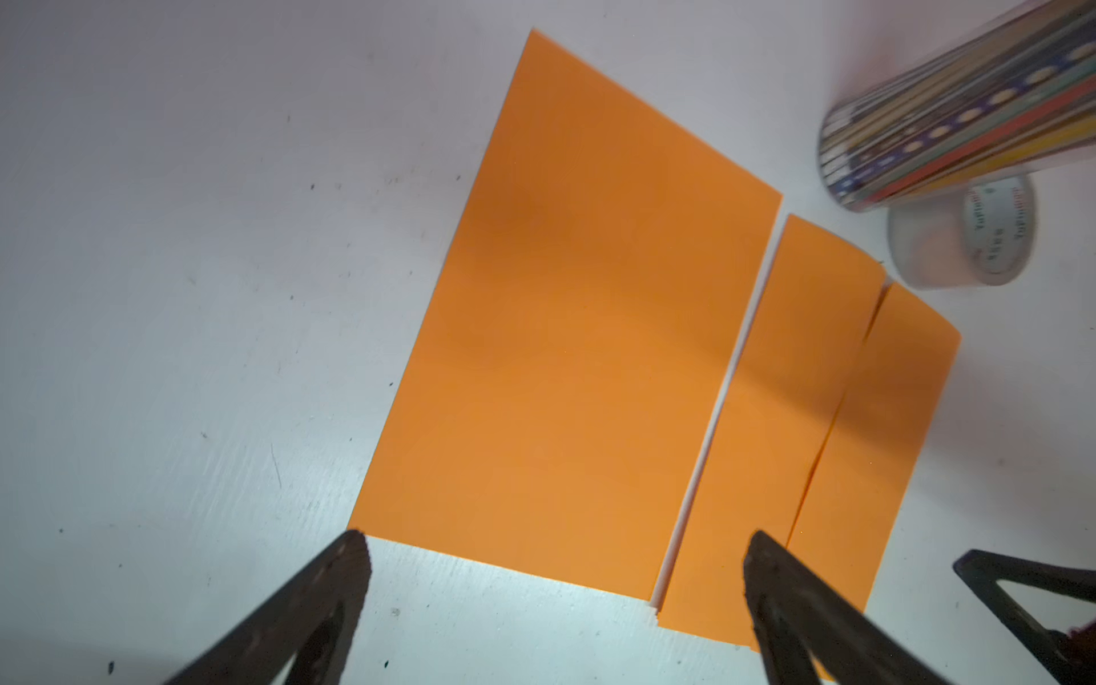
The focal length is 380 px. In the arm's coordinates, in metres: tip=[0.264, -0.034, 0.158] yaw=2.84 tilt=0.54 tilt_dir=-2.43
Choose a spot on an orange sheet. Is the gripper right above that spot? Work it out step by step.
Orange sheet: pixel (531, 469)
Going straight down, the gripper lands at: (477, 423)
Error right in the picture ≈ 0.035 m
Error up in the picture ≈ -0.030 m
Picture right, in the arm's axes = (cos(yaw), sin(yaw)) = (cos(2.84), sin(2.84)) = (-0.955, 0.297)
Picture up, in the arm's axes = (-sin(yaw), cos(yaw)) = (-0.297, -0.955)
Move = error right × picture right + error up × picture up = 0.035 × (-0.955, 0.297) + (-0.030) × (-0.297, -0.955) = (-0.025, 0.039) m
New position = tip + move = (0.264, -0.034) + (-0.025, 0.039) = (0.239, 0.005) m
Distance to move = √((-0.025)² + 0.039²) = 0.046 m
Lined up (within 0.02 m)? 0.046 ≥ 0.02, so no
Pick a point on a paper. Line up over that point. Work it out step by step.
Paper: pixel (903, 365)
Going straight down, the gripper lands at: (477, 423)
Error right in the picture ≈ 0.365 m
Error up in the picture ≈ 0.025 m
Picture right, in the arm's axes = (cos(yaw), sin(yaw)) = (cos(2.84), sin(2.84)) = (-0.955, 0.297)
Picture up, in the arm's axes = (-sin(yaw), cos(yaw)) = (-0.297, -0.955)
Move = error right × picture right + error up × picture up = 0.365 × (-0.955, 0.297) + 0.025 × (-0.297, -0.955) = (-0.356, 0.085) m
New position = tip + move = (0.264, -0.034) + (-0.356, 0.085) = (-0.092, 0.051) m
Distance to move = √((-0.356)² + 0.085²) = 0.366 m
Lined up already (within 0.02 m)? 0.366 ≥ 0.02, so no
